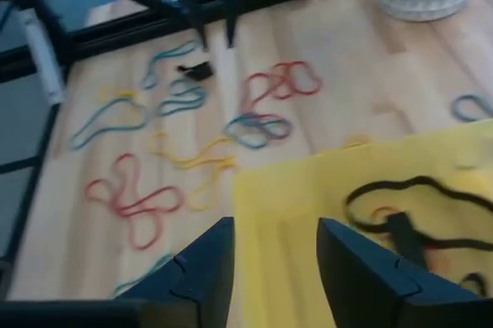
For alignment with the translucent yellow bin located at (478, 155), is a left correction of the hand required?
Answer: no
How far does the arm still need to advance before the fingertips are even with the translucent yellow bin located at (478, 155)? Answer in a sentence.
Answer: Along the tool axis, the translucent yellow bin located at (478, 155) sits beyond the tool tip by 0.209 metres.
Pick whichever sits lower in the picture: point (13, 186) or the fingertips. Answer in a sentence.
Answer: In the picture, the fingertips appear lower than point (13, 186).
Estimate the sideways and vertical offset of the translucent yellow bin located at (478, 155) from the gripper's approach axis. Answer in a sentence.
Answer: In the gripper's frame, pointing the fingers straight at the translucent yellow bin located at (478, 155) calls for a shift of 0.212 metres right and 0.035 metres down.
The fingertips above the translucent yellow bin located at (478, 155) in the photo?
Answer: No.
